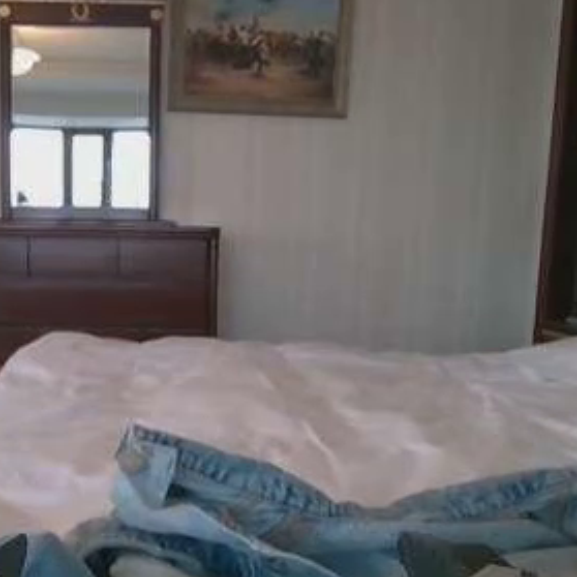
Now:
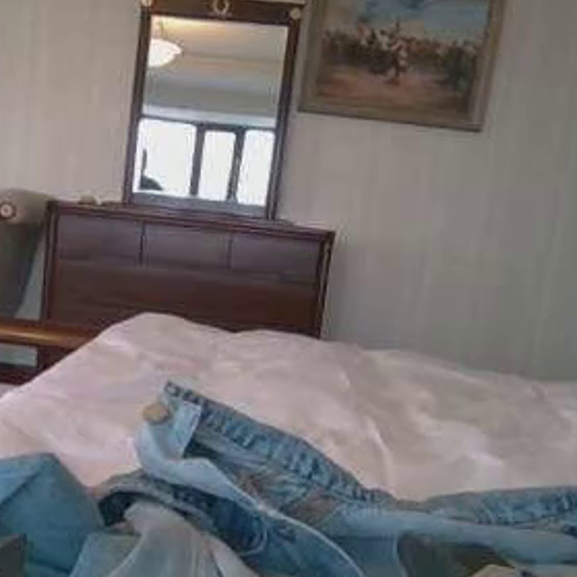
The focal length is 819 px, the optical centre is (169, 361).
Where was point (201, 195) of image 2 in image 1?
[77, 201]
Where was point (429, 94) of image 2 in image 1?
[293, 85]
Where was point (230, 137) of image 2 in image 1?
[98, 140]
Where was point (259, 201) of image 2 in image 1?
[140, 204]
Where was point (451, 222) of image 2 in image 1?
[327, 207]
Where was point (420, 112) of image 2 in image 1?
[286, 103]
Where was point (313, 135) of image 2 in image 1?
[186, 133]
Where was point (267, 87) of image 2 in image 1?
[131, 88]
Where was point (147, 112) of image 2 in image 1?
[15, 122]
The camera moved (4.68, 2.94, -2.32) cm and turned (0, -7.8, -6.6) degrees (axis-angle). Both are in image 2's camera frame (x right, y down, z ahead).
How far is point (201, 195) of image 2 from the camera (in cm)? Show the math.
Same point in image 1: (77, 201)
Lens distortion: small
Without the rotation = (77, 201) rotated by (0, 7.8, 6.6) degrees = (208, 199)
Parallax in x = 208 - 201 = 7 px, too small to triangulate
Depth ≈ 368.5 cm
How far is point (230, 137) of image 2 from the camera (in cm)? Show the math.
Same point in image 1: (98, 140)
Lens distortion: small
Without the rotation = (98, 140) rotated by (0, 7.8, 6.6) degrees = (235, 140)
Parallax in x = 235 - 230 = 5 px, too small to triangulate
Depth ≈ 363.1 cm
